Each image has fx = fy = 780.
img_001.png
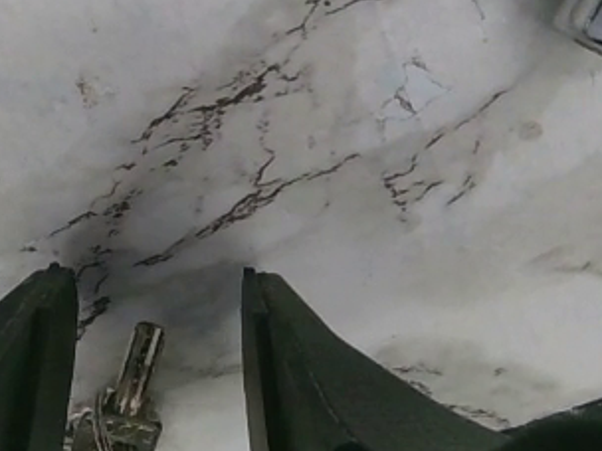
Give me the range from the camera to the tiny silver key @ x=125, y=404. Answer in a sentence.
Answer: Along the camera's viewing axis, the tiny silver key @ x=125, y=404 is 166 mm out.
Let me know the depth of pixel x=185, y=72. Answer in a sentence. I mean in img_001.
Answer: From the lens, pixel x=185, y=72 is about 135 mm away.
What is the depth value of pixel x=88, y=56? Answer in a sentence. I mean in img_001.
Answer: The z-distance from the camera to pixel x=88, y=56 is 131 mm.
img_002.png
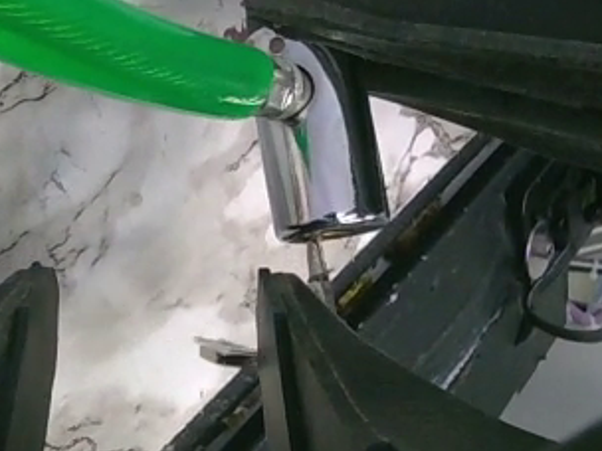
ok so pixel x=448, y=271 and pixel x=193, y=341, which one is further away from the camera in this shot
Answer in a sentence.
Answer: Depth comparison of pixel x=448, y=271 and pixel x=193, y=341: the farther is pixel x=448, y=271.
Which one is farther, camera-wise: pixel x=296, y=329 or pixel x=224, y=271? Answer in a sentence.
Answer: Between pixel x=296, y=329 and pixel x=224, y=271, the greater distance from the camera belongs to pixel x=224, y=271.
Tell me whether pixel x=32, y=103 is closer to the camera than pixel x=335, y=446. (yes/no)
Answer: no
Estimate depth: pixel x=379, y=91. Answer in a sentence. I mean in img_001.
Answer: The scene depth at pixel x=379, y=91 is 141 mm.
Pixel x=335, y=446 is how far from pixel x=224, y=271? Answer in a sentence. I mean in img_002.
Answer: Pixel x=335, y=446 lies at a distance from pixel x=224, y=271 of about 143 mm.
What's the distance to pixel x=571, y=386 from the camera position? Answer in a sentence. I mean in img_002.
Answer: The picture puts pixel x=571, y=386 at a depth of 489 mm.
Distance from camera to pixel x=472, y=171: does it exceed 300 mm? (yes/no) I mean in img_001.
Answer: no
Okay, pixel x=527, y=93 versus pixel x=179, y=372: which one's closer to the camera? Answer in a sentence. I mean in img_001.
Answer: Out of pixel x=527, y=93 and pixel x=179, y=372, closest to the camera is pixel x=527, y=93.
